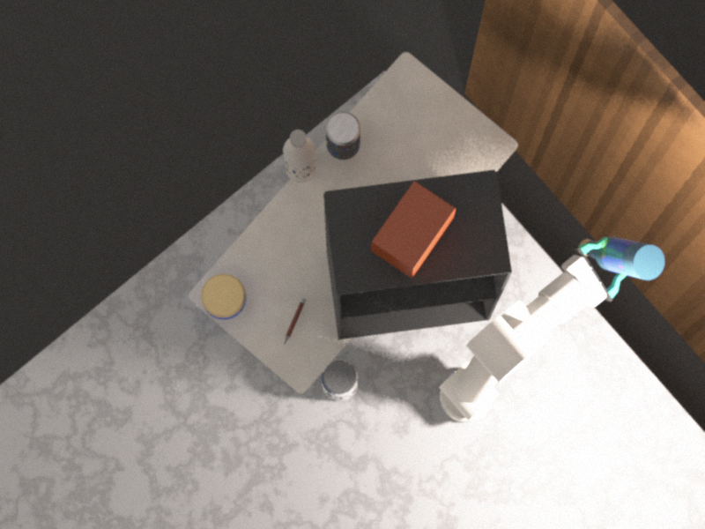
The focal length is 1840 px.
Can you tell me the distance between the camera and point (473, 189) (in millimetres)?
3077

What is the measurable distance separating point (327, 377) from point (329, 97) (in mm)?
1232

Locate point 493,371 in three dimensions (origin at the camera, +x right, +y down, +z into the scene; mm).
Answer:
(231, 176, 3032)

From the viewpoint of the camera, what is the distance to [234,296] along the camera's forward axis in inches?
138.29

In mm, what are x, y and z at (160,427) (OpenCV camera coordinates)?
(-364, 309, 3502)

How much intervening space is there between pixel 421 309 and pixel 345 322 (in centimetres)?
14.9

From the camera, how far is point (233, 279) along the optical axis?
11.544 ft

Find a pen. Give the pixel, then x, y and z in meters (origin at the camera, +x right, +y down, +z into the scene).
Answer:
[294,319], at (-0.111, 0.106, 3.530)

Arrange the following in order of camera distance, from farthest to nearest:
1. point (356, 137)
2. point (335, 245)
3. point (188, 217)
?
point (188, 217)
point (356, 137)
point (335, 245)

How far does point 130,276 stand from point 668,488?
150.3cm

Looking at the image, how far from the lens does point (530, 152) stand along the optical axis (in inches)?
171.41

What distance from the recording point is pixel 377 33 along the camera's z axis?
4.512 metres

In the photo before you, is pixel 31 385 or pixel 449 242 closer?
pixel 449 242

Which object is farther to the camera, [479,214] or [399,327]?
[399,327]

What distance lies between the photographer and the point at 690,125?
3302 mm

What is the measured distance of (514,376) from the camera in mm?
3523

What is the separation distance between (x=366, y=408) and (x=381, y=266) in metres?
0.532

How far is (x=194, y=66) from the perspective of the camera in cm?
449.4
